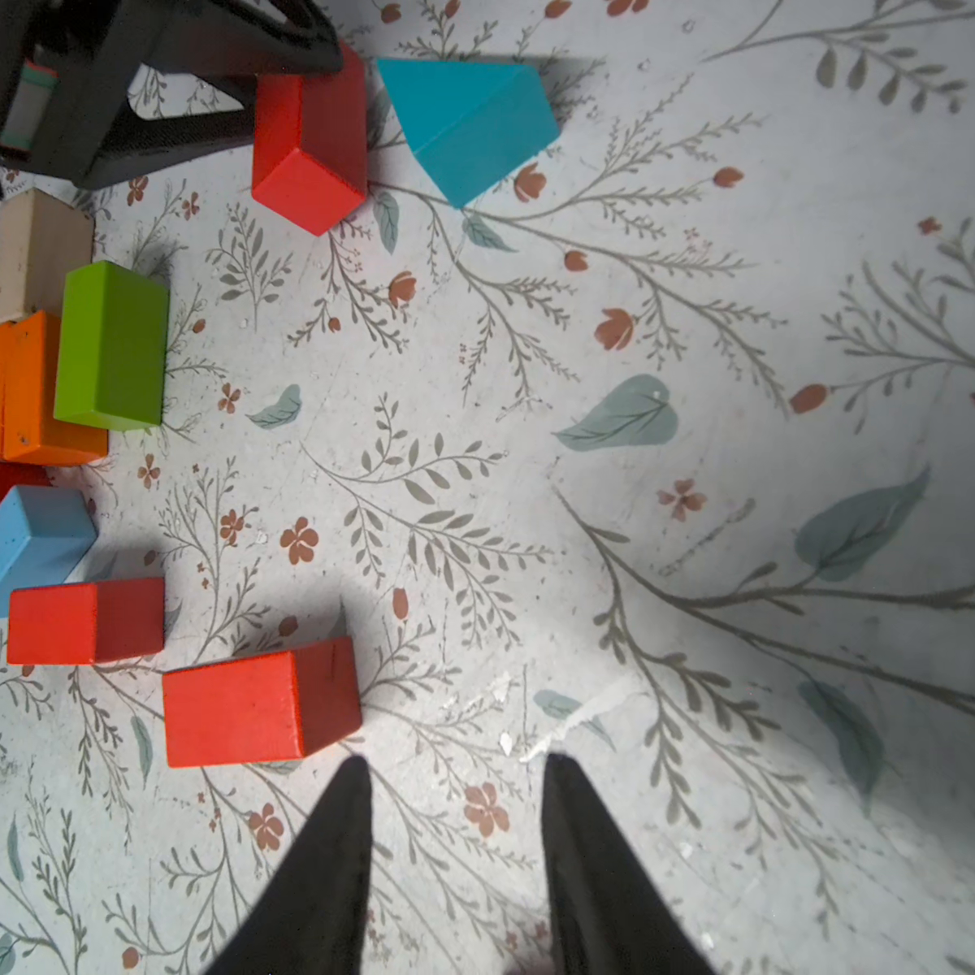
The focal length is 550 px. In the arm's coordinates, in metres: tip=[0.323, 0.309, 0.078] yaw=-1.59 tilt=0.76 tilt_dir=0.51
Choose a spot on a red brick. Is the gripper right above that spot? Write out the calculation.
Red brick: at (261, 710)
Going straight down, the gripper lands at: (567, 710)
Error right in the picture ~ -0.087 m
Error up in the picture ~ -0.004 m
Picture right, in the arm's axes = (cos(yaw), sin(yaw)) = (cos(-1.59), sin(-1.59)) = (-0.019, -1.000)
Picture up, in the arm's axes = (-sin(yaw), cos(yaw)) = (1.000, -0.019)
Move = error right * picture right + error up * picture up = -0.087 * (-0.019, -1.000) + (-0.004) * (1.000, -0.019) = (-0.002, 0.087) m
New position = tip + move = (0.323, 0.309) + (-0.002, 0.087) = (0.321, 0.396) m
Length of the move = sqrt((-0.002)**2 + 0.087**2) = 0.087 m
Lined up (within 0.02 m)? 0.087 >= 0.02, so no
